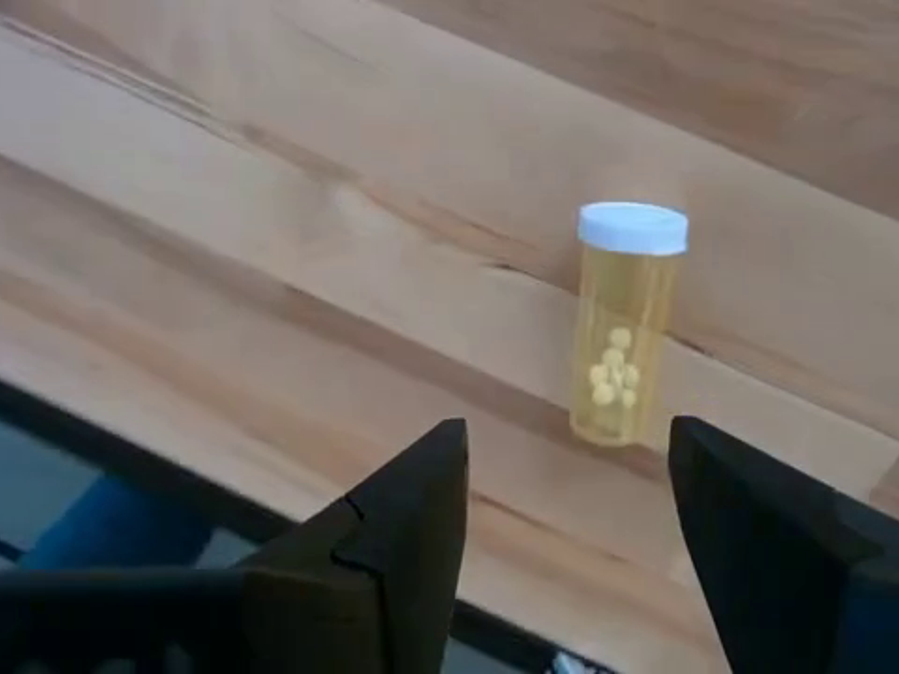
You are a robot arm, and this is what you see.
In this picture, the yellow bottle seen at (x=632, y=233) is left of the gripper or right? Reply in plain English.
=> In this image, the yellow bottle seen at (x=632, y=233) sits on the gripper's right.
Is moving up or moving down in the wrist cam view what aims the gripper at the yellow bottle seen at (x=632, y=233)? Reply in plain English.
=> From the wrist cam's viewpoint, getting the tool on the yellow bottle seen at (x=632, y=233) means going up.
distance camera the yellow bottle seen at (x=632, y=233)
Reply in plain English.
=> In this image, the depth of the yellow bottle seen at (x=632, y=233) is roughly 15.7 centimeters.
